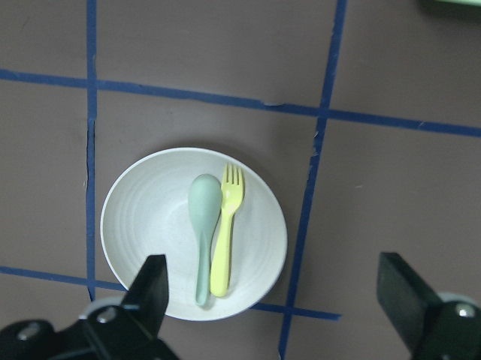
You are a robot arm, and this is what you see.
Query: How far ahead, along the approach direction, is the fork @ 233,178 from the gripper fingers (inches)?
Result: about 8.4 in
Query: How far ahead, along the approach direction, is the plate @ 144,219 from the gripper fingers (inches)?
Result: about 8.9 in
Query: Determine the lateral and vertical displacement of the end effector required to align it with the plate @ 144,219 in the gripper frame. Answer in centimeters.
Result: left 13.1 cm and down 5.5 cm
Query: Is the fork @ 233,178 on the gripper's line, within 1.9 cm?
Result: no
